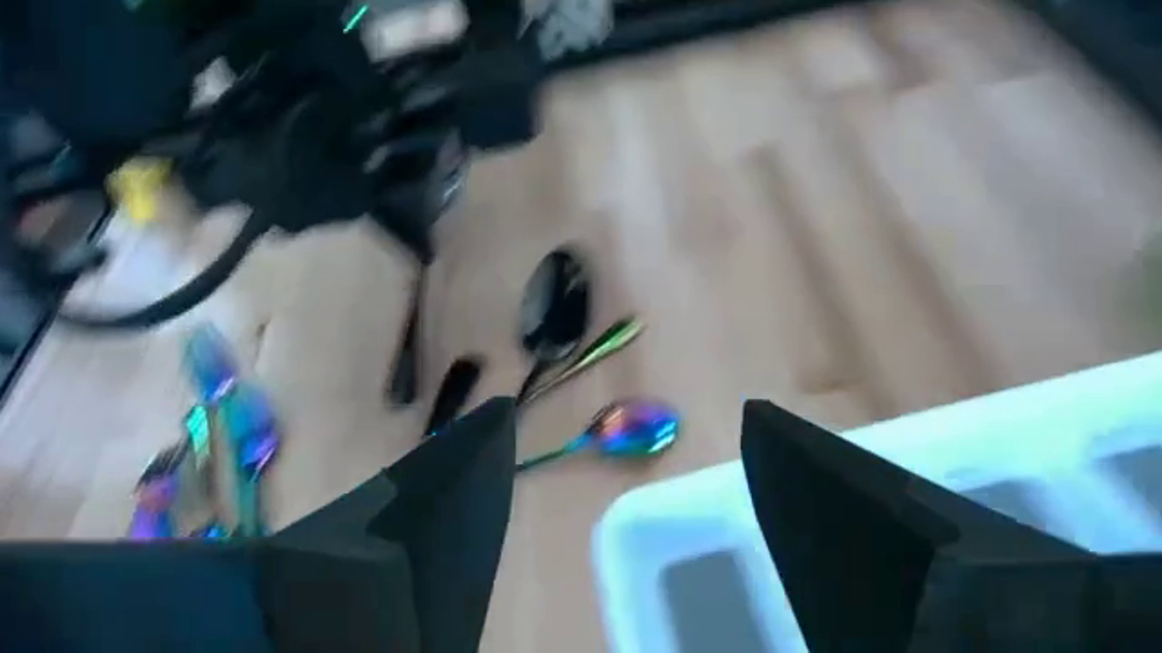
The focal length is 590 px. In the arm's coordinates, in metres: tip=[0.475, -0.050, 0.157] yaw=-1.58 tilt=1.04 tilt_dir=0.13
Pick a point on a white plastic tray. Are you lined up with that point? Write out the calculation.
White plastic tray: at (1017, 456)
Going straight down, the gripper lands at: (701, 615)
Error right in the image ≈ 0.133 m
Error up in the image ≈ 0.051 m
Image right, in the arm's axes = (cos(yaw), sin(yaw)) = (cos(-1.58), sin(-1.58)) = (-0.009, -1.000)
Image up, in the arm's axes = (-sin(yaw), cos(yaw)) = (1.000, -0.009)
Move = error right * image right + error up * image up = 0.133 * (-0.009, -1.000) + 0.051 * (1.000, -0.009) = (0.050, -0.133) m
Goal = tip + move = (0.475, -0.050) + (0.050, -0.133) = (0.525, -0.183) m
Distance to move = sqrt(0.050^2 + (-0.133)^2) = 0.142 m
Lined up (within 0.02 m)? 0.142 >= 0.02, so no
